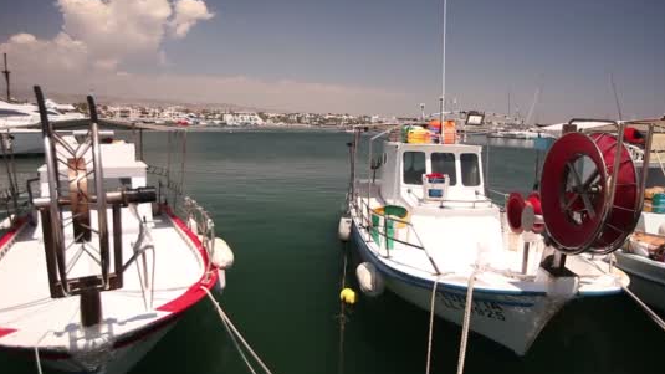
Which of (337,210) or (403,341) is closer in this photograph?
(403,341)

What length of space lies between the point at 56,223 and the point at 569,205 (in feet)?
21.0

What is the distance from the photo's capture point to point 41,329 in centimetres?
527

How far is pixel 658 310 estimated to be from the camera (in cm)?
880

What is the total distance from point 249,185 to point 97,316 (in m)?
19.6

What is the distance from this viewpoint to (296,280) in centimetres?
1060

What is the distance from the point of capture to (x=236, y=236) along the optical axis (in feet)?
46.2

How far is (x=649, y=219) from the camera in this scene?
34.1 ft

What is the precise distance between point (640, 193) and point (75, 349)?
7.20 metres

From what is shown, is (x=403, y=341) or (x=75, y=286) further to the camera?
(x=403, y=341)

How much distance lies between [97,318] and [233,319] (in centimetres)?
371

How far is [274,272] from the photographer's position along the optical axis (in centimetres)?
1106

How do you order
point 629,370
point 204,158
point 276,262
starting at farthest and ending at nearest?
1. point 204,158
2. point 276,262
3. point 629,370

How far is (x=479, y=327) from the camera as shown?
697 centimetres

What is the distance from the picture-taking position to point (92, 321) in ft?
16.7

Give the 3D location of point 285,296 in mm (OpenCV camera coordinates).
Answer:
(-1144, 2663, 9618)

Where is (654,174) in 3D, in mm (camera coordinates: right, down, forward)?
(10249, -395, 12177)

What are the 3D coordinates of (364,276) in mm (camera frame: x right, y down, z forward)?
(686, 1889, 8281)

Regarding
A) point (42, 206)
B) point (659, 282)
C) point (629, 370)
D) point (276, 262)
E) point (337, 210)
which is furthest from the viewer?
point (337, 210)

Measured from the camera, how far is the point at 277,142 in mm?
76448

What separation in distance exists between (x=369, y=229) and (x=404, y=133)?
11.5 feet

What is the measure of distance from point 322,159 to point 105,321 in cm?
3825
